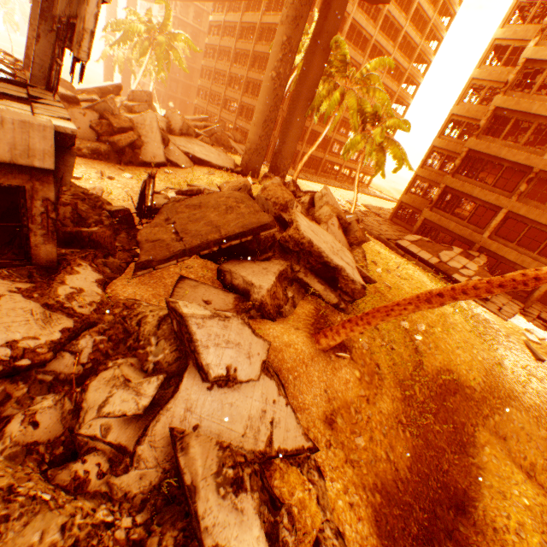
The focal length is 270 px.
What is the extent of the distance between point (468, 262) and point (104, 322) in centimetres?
2352

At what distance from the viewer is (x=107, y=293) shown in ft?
18.9

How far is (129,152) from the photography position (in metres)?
14.4

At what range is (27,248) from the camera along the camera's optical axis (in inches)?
201

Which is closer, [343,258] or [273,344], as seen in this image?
[273,344]

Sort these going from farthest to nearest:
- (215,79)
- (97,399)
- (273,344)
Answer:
(215,79) > (273,344) > (97,399)

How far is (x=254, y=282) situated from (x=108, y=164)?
1148 cm

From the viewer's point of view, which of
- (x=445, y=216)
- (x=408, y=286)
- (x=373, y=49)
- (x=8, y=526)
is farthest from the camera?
(x=373, y=49)

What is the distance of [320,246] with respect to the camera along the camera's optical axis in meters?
8.30

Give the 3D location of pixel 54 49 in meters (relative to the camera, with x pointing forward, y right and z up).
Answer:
(6.17, -4.94, 5.04)

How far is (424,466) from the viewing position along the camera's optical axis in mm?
7863

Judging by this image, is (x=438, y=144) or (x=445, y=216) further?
(x=438, y=144)

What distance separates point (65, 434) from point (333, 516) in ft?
14.0

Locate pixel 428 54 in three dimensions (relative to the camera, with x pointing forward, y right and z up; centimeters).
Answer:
(4153, 2356, 3329)

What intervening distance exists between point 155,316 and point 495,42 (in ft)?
117

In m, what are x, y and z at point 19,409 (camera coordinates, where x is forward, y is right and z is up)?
(3.59, -3.34, -1.79)

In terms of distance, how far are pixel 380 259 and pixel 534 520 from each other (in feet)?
36.8

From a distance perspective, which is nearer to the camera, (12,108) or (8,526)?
(8,526)

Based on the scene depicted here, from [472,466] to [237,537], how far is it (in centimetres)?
1029

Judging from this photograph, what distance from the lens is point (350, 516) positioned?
477cm

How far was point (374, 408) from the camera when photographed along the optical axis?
718cm

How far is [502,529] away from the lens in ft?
25.0

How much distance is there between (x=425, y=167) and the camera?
28844mm
